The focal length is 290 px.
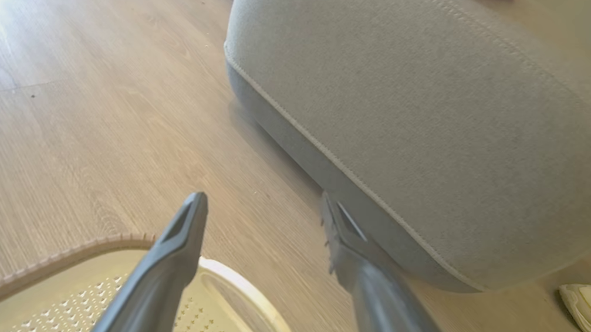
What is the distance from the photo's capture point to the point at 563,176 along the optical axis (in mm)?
283

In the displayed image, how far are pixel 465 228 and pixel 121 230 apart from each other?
1.357 ft

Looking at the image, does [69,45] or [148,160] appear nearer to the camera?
[148,160]

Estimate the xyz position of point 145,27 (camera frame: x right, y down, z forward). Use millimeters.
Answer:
(-353, -327, 642)

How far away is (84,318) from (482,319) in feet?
1.935

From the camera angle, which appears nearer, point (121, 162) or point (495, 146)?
point (495, 146)

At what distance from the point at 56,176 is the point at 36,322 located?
9.21 inches

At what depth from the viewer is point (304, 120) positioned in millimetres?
425

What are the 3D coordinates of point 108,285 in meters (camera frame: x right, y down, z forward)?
(-0.147, 0.095, 0.213)

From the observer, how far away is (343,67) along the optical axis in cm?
36.3

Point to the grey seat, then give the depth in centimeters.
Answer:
[427,110], 32.8 centimeters

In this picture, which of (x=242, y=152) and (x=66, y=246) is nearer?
(x=66, y=246)

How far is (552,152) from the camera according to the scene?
0.281m

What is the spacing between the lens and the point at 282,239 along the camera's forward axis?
436mm

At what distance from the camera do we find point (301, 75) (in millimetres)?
400

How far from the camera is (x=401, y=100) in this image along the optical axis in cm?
33.9

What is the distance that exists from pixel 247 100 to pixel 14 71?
38.1 cm

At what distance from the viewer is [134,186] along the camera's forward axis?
383 mm
